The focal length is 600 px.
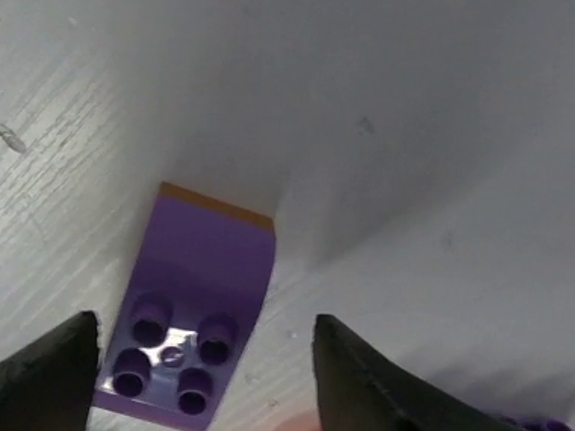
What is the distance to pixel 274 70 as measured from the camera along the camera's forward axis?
144 mm

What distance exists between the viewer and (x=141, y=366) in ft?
0.45

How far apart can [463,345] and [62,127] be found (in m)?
0.13

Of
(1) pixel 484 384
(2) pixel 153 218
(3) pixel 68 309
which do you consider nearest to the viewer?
(2) pixel 153 218

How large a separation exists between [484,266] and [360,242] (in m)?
0.04

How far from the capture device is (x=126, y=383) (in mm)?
140

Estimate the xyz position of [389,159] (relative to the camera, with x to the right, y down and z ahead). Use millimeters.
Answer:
(25, -14, 155)

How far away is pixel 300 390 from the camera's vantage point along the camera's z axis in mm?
181

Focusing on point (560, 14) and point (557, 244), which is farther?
point (557, 244)

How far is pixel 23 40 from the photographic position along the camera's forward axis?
13.6 centimetres

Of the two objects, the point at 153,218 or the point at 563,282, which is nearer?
the point at 153,218

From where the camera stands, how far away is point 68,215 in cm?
15.3

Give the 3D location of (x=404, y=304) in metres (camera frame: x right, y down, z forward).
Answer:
(0.033, 0.026, 0.172)

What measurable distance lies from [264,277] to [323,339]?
2.1 centimetres

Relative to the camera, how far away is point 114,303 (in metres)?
0.16

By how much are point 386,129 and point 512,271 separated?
56 millimetres

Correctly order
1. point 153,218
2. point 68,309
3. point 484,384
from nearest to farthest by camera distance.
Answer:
point 153,218 < point 68,309 < point 484,384

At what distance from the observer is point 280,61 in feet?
0.47

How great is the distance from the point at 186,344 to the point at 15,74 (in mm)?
77

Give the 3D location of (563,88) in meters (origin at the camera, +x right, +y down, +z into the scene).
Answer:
(0.066, -0.030, 0.152)

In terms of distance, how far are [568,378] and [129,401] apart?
0.435 ft

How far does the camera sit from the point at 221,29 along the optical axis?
0.14 m

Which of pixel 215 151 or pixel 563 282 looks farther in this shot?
pixel 563 282
